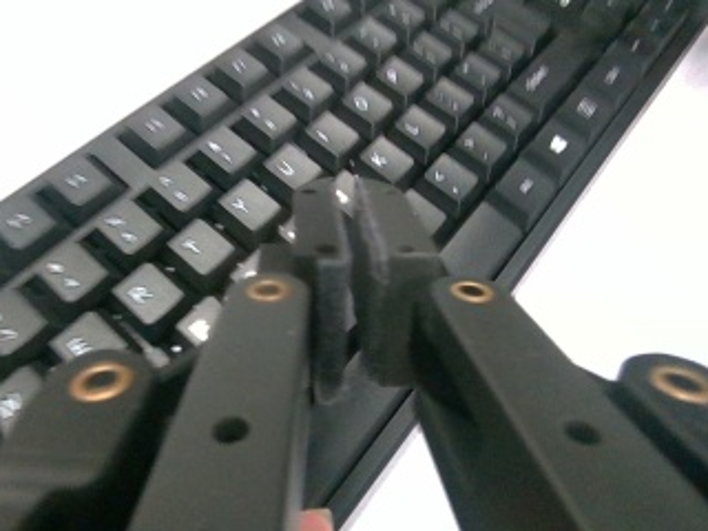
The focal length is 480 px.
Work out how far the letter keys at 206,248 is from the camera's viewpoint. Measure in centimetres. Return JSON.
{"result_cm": 12.9}
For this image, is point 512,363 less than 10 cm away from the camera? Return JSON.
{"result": true}
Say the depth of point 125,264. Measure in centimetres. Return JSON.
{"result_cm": 12.5}
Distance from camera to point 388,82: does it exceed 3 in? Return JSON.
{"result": true}
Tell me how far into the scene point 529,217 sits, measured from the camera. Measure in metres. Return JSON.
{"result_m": 0.153}
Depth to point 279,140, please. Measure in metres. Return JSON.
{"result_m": 0.152}
